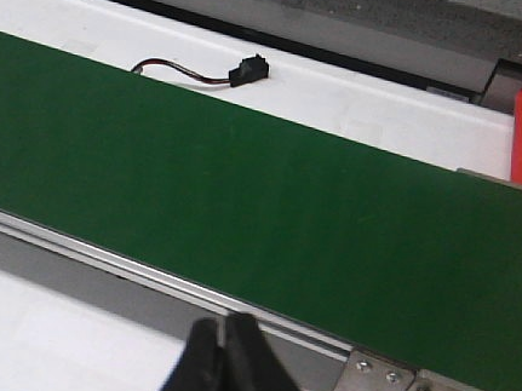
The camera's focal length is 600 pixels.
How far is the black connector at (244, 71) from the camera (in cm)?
55.6
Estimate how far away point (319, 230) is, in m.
0.357
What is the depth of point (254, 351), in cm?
9.6
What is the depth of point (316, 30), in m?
0.566
